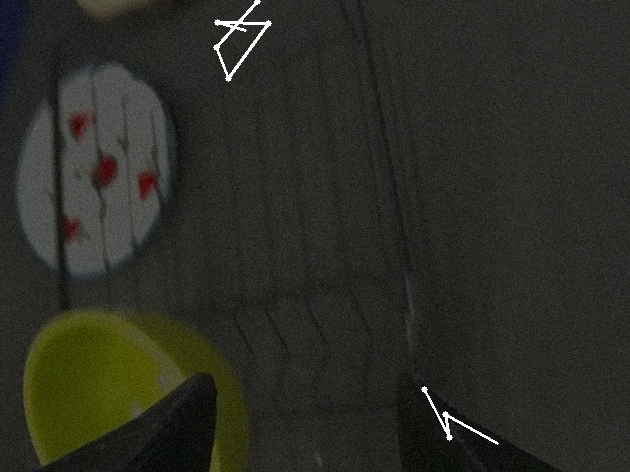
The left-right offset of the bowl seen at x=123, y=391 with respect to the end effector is 9.1 cm left.
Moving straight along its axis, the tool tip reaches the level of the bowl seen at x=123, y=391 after 6.6 cm.
